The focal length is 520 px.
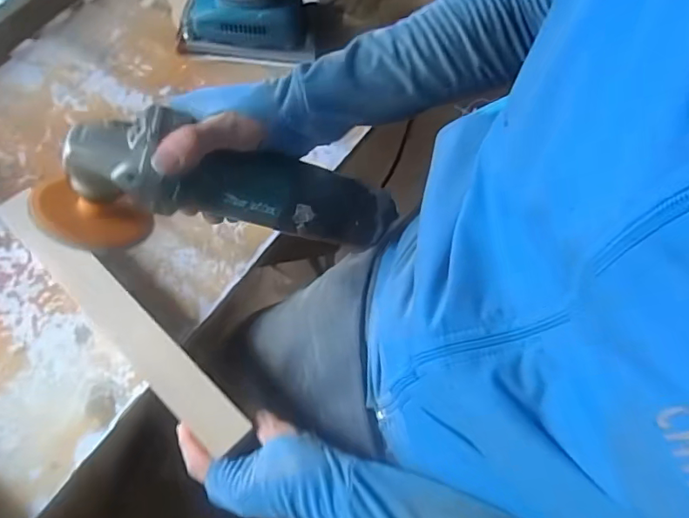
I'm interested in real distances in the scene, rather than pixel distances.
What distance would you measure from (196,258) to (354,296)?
0.186 metres

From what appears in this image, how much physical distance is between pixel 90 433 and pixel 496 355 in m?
0.373

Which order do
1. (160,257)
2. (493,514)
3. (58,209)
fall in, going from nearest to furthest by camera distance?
(493,514), (58,209), (160,257)

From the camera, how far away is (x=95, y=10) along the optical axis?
2.401 ft

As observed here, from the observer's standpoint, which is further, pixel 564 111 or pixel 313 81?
pixel 313 81

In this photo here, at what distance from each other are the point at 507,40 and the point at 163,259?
0.395 m

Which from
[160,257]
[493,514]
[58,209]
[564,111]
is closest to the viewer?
[564,111]

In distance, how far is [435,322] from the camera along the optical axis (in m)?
0.330

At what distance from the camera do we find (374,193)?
18.19 inches

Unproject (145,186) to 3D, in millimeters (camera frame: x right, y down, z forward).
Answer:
(-148, -54, 387)

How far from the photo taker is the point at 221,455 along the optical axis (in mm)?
425

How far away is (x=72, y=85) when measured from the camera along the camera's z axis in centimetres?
65.5

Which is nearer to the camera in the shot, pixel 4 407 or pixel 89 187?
pixel 89 187

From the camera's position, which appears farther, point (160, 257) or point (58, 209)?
point (160, 257)

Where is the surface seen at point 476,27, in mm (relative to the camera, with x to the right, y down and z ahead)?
(106, -185, 421)

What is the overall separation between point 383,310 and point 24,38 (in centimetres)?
63.1

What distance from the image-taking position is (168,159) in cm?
36.8

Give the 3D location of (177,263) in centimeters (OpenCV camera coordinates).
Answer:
(-17.9, 0.5, 55.8)

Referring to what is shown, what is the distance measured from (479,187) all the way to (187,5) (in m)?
0.547

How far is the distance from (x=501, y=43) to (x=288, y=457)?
1.229ft

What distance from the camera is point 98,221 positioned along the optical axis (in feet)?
1.379

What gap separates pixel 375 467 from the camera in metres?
0.409

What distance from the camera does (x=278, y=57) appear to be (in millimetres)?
686
